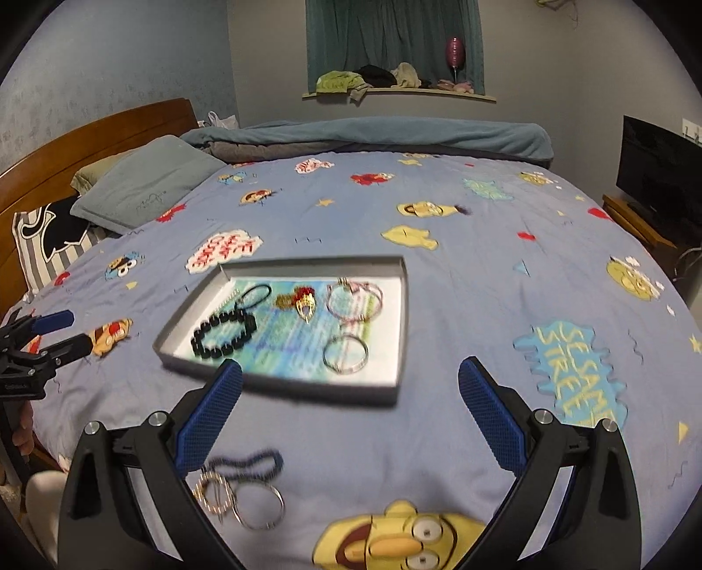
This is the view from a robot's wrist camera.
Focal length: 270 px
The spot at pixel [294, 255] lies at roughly 0.453 metres from the camera.
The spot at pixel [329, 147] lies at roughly 1.086 metres from the camera.
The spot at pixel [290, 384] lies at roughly 0.224 metres from the camera.
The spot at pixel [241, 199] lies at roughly 0.743 metres from the camera.
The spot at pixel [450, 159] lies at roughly 0.910 metres from the camera.
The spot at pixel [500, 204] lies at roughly 0.547 metres from the camera.
